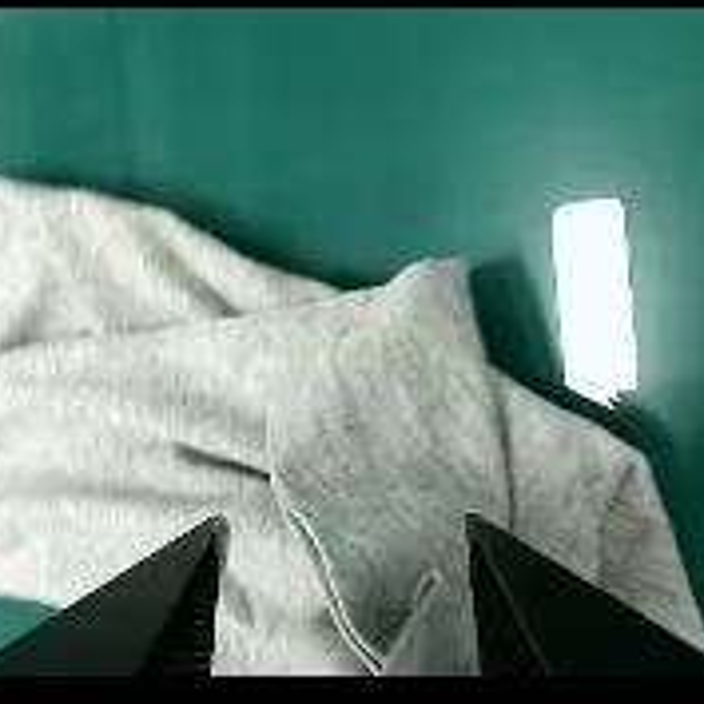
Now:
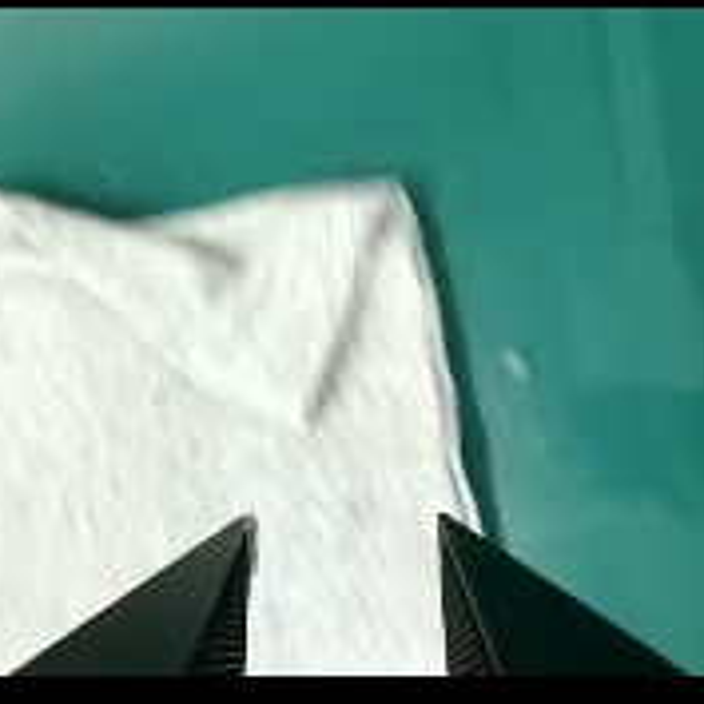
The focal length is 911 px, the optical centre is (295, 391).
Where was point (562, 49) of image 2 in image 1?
out of view
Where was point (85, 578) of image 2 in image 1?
out of view
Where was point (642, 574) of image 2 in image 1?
out of view
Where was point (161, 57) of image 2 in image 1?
out of view
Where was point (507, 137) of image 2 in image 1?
out of view
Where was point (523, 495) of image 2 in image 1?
out of view
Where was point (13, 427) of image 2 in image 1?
out of view
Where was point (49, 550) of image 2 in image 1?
out of view
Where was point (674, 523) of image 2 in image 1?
out of view
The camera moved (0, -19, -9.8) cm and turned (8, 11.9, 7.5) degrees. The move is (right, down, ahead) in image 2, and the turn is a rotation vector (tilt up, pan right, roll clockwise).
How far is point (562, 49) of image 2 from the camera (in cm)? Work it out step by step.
Match in image 1: out of view, so can't triangulate
Depth by eye ~ 26.4 cm
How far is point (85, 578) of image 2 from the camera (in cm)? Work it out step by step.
Match in image 1: out of view, so can't triangulate
Depth by eye ~ 35.2 cm
